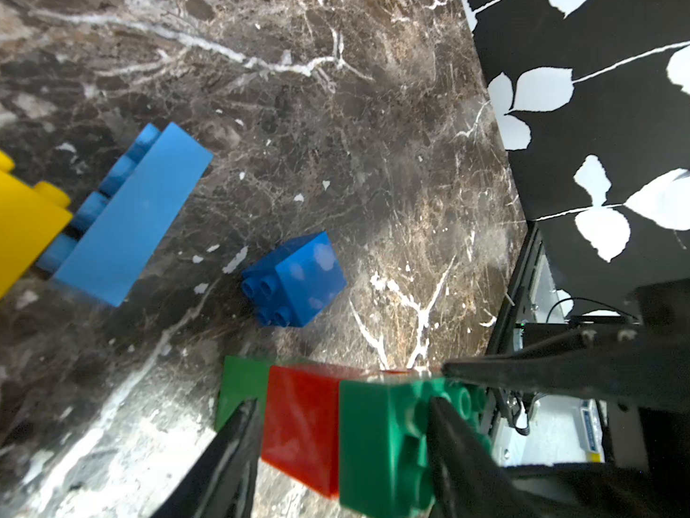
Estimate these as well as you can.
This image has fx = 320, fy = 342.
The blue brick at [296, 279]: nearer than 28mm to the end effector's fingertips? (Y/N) N
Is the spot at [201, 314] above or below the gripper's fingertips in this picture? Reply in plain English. In the picture, the spot at [201, 314] is above the gripper's fingertips.
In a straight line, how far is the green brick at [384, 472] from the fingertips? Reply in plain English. The straight-line distance between the gripper tips and the green brick at [384, 472] is 1.9cm.
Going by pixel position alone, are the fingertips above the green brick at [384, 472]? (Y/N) Y.
